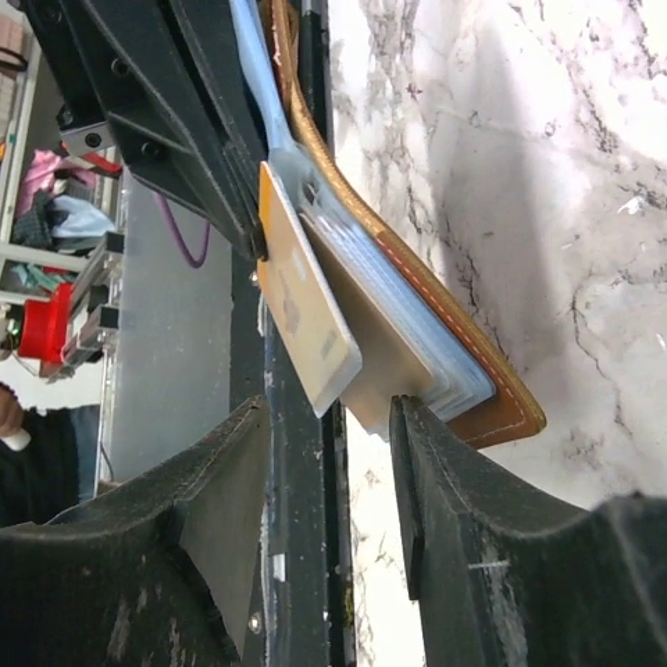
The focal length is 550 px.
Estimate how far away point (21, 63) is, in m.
1.94
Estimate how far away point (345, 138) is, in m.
0.35
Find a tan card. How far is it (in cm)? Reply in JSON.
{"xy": [307, 327], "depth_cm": 15.0}
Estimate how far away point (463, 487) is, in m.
0.09
